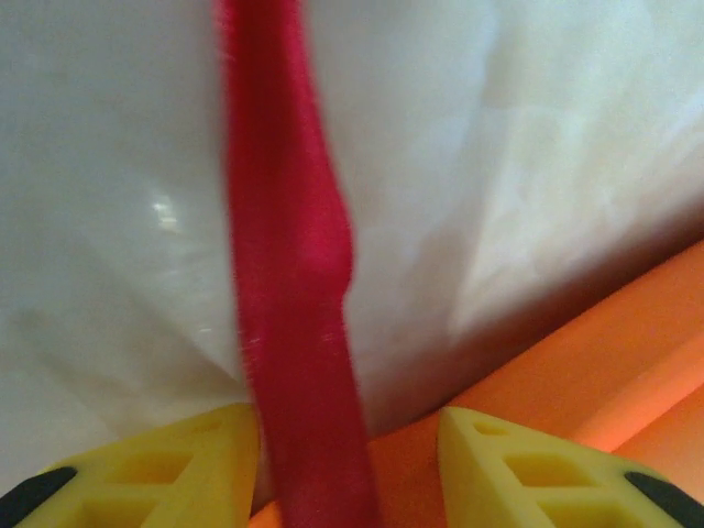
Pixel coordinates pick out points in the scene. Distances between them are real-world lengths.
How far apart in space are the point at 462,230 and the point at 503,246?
0.66 inches

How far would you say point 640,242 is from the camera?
0.431ft

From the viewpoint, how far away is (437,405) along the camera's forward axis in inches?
5.88

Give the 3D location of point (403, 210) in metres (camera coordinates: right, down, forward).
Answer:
(0.010, -0.010, 0.074)

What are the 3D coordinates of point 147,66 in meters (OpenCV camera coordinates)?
(-0.020, -0.020, 0.043)

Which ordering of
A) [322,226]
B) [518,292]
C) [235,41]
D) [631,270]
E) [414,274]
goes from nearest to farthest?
[235,41], [322,226], [414,274], [518,292], [631,270]

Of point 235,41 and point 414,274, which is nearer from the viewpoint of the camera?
point 235,41

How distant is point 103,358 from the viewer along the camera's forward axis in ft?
0.218

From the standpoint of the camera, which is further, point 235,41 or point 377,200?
point 377,200

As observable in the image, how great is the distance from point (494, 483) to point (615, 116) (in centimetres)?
7.1

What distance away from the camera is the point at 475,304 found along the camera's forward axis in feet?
0.361

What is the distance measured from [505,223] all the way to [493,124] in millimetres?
27

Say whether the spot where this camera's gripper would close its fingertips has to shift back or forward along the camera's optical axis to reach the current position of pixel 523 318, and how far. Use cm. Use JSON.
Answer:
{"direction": "forward", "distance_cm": 3.6}

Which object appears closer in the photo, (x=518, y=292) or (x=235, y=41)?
(x=235, y=41)

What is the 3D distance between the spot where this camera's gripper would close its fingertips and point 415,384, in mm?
40

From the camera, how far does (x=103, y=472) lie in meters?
0.064

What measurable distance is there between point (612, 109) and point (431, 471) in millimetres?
83

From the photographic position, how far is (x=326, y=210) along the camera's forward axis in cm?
6.5

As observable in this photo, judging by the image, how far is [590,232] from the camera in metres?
0.111

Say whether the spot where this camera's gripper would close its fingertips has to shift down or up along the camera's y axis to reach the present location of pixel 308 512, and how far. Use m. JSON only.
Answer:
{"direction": "down", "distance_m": 0.019}

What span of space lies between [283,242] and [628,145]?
0.078 meters

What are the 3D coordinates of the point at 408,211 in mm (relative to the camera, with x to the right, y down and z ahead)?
(11, -10, 75)

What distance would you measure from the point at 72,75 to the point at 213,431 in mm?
60

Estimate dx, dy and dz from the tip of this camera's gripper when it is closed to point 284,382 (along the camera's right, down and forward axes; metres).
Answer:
(-0.012, -0.013, -0.012)

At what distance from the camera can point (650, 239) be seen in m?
0.133

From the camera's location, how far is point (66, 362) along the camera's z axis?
64 mm

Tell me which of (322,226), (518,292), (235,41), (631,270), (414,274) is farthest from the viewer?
(631,270)
